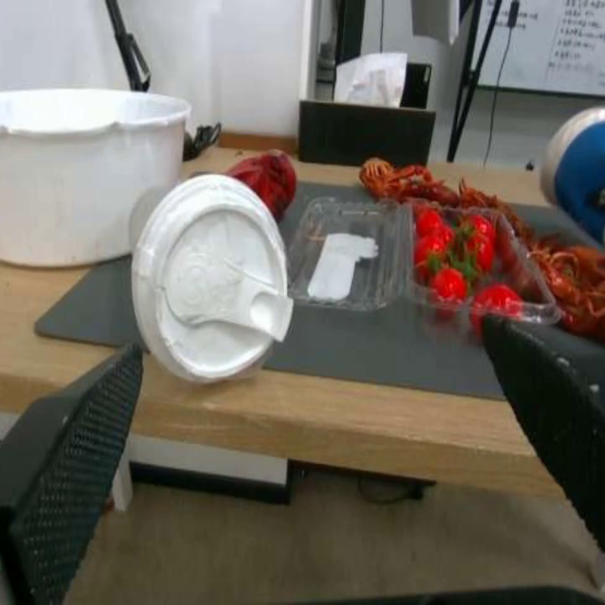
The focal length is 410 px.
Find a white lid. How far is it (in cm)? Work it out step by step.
Position in the image: (212, 301)
Edge pixels: (132, 289), (286, 266)
Apparent span = sqrt((286 - 132)**2 + (289 - 266)**2) = 156 px
Physical span ~ 8.3 cm
Distance = focal length * physical span / apparent span = 410 * 8.3 / 156 = 21.8 cm
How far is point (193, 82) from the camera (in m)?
0.80
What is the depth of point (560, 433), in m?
0.08
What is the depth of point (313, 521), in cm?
112.6
